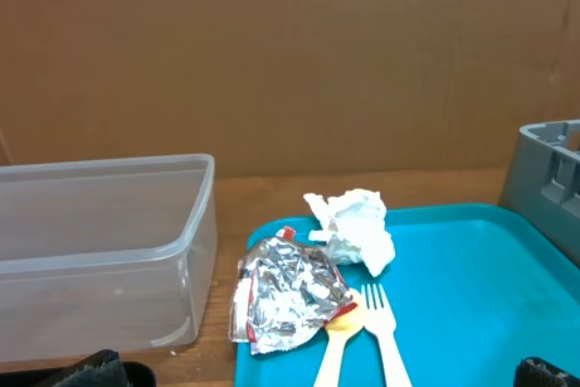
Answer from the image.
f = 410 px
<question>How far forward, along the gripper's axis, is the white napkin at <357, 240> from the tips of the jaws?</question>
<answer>25.9 centimetres ahead.</answer>
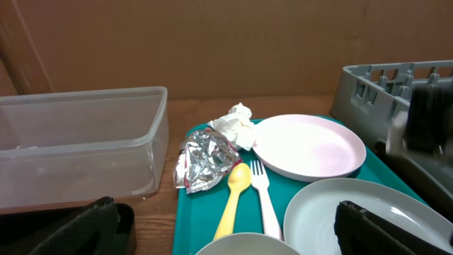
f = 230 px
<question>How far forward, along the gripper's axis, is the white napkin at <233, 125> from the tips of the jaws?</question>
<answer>27.1 centimetres ahead.</answer>
